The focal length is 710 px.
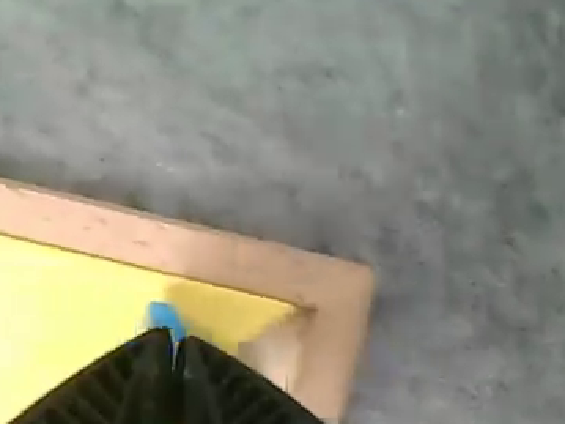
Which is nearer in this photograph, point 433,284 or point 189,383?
point 189,383

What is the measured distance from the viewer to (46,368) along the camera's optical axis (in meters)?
0.138

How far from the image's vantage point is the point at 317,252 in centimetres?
14.4

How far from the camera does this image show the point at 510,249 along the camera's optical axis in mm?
153

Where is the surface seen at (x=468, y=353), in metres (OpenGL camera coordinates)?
(0.040, -0.031, -0.156)

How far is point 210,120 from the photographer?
14.5 centimetres

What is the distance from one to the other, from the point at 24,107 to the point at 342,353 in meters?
0.082

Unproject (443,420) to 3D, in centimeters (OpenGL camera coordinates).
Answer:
(3.5, -4.6, -15.7)

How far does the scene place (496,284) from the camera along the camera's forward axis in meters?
0.154

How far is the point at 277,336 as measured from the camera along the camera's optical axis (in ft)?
0.468

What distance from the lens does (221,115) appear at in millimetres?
145

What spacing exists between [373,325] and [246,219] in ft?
0.117

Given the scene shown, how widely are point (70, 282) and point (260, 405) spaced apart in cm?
5.1

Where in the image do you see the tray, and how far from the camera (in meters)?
(73, 218), 0.136 meters

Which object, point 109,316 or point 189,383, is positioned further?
point 109,316

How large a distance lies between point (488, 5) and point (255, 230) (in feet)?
0.212

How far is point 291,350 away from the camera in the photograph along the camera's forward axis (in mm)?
144

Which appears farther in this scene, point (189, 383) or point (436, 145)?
point (436, 145)
